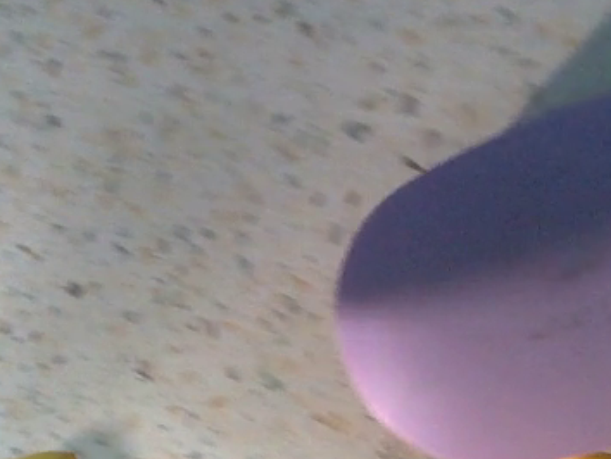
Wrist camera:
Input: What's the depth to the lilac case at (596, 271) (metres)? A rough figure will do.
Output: Approx. 0.08 metres
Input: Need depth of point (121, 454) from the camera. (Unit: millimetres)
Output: Approx. 140 millimetres
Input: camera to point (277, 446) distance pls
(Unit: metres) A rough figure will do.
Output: Approx. 0.12 metres
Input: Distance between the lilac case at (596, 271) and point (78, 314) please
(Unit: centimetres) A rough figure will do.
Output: Approx. 11 centimetres
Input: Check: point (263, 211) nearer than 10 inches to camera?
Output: Yes
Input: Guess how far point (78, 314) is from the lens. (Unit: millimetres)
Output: Approx. 144 millimetres
